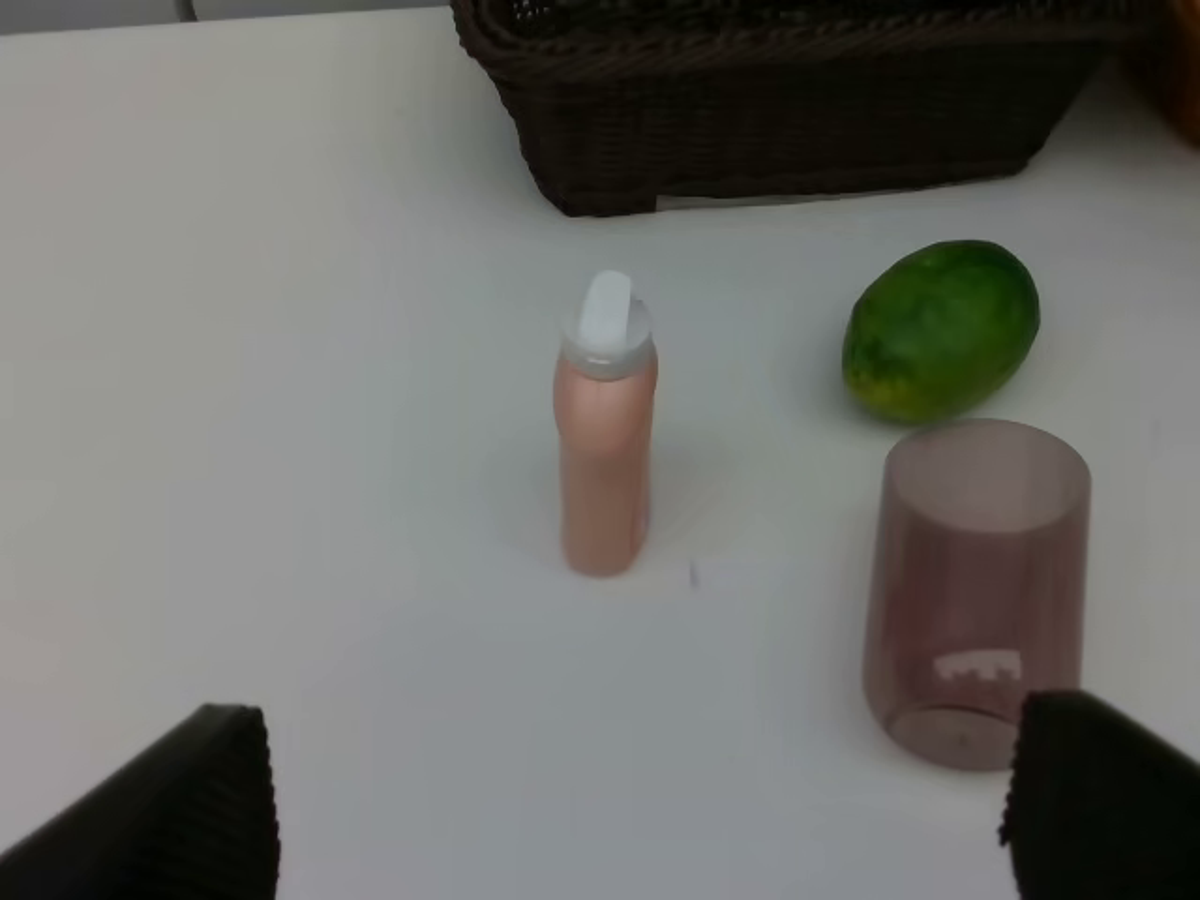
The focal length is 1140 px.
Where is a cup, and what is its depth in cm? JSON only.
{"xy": [981, 544], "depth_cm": 34.2}
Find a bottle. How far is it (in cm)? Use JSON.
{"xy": [606, 379], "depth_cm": 33.5}
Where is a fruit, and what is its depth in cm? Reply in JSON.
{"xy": [944, 329], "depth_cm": 41.3}
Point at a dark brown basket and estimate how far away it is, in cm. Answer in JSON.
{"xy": [644, 102], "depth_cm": 47.0}
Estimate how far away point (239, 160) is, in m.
0.567
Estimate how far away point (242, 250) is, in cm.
52.6
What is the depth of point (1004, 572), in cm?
33.9
